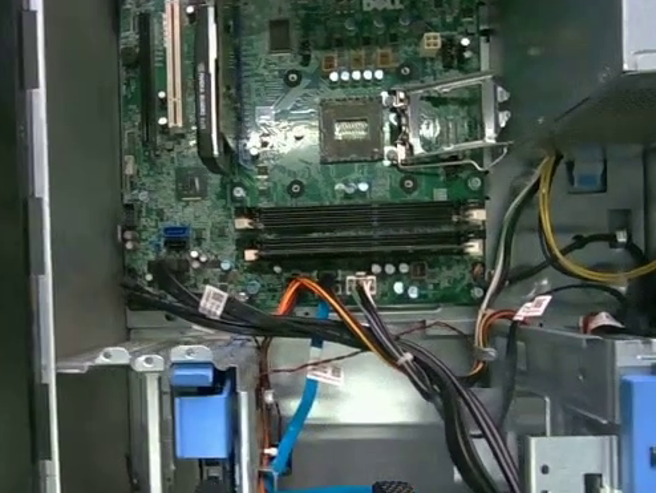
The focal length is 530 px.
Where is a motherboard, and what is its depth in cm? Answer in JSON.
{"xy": [312, 120], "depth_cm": 35.6}
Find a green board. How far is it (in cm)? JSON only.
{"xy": [318, 47], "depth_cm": 35.6}
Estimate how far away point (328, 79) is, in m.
0.355
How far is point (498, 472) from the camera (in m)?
0.286
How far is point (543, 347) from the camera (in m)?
0.269
